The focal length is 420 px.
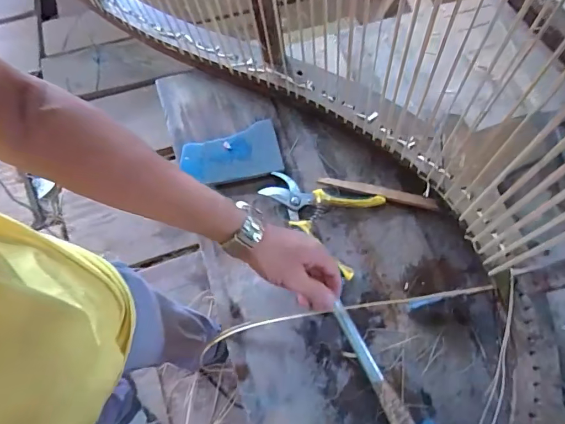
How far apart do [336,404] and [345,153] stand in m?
0.37

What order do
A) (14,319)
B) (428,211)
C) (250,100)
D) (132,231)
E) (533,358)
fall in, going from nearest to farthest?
(14,319) → (533,358) → (428,211) → (250,100) → (132,231)

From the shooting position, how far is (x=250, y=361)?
579mm

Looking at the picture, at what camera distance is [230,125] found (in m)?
0.69

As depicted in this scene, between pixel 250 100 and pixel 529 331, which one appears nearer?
pixel 529 331

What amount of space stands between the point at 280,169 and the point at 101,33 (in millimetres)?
1347

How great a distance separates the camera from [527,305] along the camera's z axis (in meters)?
0.54

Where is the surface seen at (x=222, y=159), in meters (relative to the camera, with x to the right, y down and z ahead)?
(-0.093, -0.081, 0.669)

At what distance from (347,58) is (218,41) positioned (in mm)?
248

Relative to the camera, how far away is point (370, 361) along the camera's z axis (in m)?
0.53

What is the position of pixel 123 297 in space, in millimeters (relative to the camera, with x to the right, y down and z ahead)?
(-204, 111, 566)

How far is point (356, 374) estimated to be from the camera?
0.57m

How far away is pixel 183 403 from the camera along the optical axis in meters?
1.19

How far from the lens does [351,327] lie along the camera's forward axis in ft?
1.82

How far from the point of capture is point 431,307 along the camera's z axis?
1.874 ft

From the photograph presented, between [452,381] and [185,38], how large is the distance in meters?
0.65

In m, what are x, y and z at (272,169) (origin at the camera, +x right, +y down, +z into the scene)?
(-0.014, -0.065, 0.658)

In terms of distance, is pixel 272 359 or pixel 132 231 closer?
pixel 272 359

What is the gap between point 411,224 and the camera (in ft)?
2.06

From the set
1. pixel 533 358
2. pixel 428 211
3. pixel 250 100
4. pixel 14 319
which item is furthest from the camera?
pixel 250 100

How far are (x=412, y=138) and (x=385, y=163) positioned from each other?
2.63 inches

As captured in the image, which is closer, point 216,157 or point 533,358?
point 533,358

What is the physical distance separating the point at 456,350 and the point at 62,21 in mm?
1754
